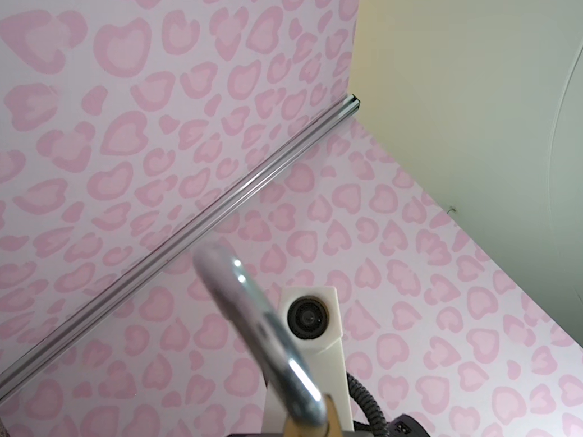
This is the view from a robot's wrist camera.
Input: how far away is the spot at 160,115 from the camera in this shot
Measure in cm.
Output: 58.5 centimeters.
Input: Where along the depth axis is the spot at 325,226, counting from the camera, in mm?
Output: 859 millimeters.
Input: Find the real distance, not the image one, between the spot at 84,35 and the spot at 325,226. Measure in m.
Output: 0.556 meters.
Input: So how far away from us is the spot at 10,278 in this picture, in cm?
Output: 57.6 centimeters.
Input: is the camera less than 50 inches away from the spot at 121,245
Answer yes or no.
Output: Yes.
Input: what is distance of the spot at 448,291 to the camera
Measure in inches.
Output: 31.9 inches.
